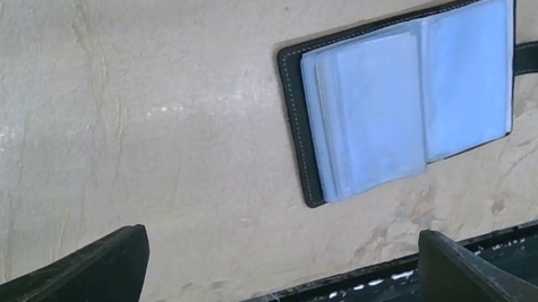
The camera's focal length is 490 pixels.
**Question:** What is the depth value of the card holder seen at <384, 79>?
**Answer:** approx. 28.3 cm

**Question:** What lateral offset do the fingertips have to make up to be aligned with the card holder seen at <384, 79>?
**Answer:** right by 5.4 cm

